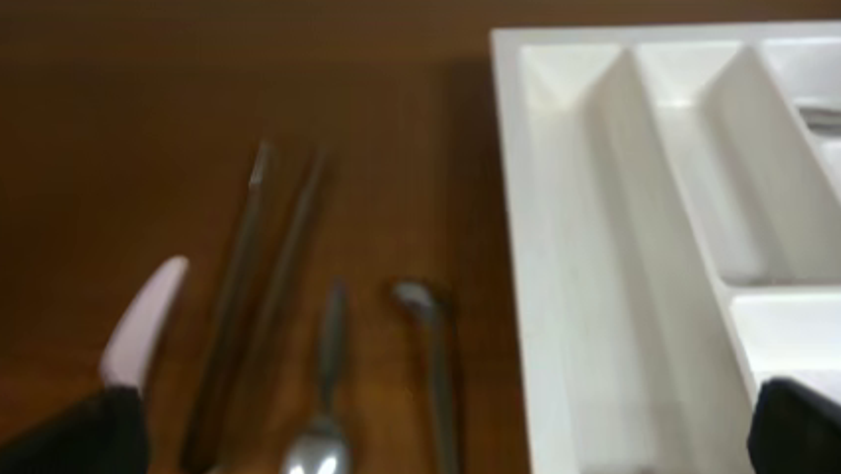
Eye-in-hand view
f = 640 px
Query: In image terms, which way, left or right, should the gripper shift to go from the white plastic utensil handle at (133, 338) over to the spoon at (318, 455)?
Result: right
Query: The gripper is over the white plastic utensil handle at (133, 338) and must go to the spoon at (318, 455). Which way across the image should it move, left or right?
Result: right
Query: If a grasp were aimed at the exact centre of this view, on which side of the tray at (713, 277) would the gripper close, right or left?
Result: left
